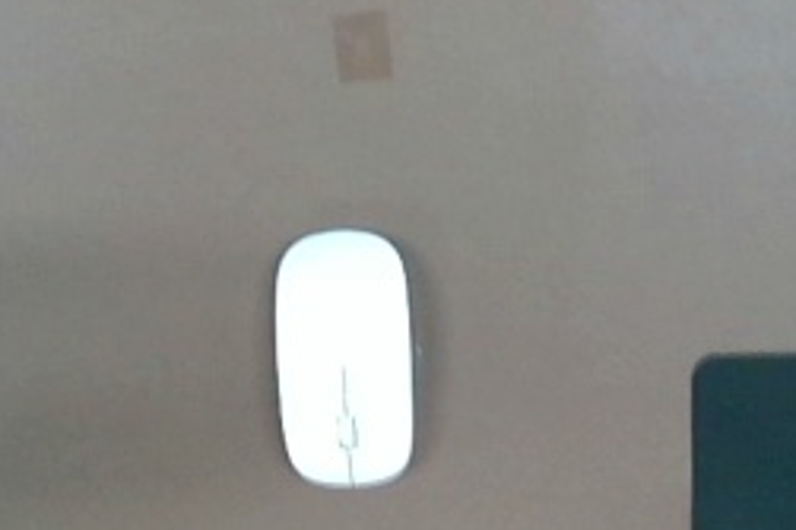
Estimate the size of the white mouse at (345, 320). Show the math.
Actual span ≈ 11.4 cm
Edges: (345, 230), (345, 487)
Apparent span = 487 − 230 = 257 px
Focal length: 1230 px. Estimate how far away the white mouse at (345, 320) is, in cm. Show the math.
Distance from the camera = focal length × actual span ÷ apparent span = 1230 × 11.4 ÷ 257 = 54.6 cm
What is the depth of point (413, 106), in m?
0.543
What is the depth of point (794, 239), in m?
0.545
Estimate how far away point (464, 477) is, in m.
0.554
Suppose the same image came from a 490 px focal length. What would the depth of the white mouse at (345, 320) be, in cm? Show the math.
Distance from the camera = focal length × actual span ÷ apparent span = 490 × 11.4 ÷ 257 = 21.7 cm
